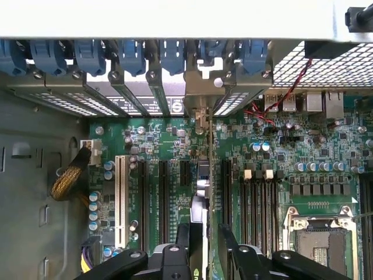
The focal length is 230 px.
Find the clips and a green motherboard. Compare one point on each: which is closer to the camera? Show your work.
Clips: at (130, 55), depth ≈ 10.9 cm
Green motherboard: at (158, 139), depth ≈ 23.2 cm
Depths: 10.9 < 23.2
Closer to the camera: clips
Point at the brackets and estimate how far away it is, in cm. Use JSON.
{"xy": [63, 104], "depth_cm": 16.7}
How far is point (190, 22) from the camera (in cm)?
8.2
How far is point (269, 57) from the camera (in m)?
0.124
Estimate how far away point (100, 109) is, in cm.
19.0
